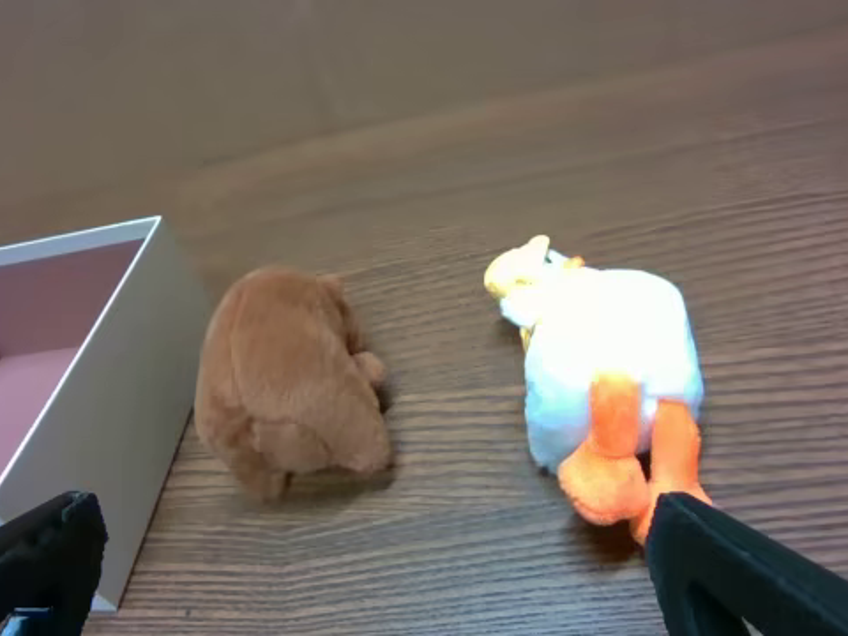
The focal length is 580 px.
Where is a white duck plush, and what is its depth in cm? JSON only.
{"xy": [606, 370], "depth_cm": 21.3}
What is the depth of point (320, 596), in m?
0.244
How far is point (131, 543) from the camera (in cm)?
27.7
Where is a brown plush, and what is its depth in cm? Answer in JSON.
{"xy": [292, 382], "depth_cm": 24.7}
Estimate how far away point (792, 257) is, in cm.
32.1
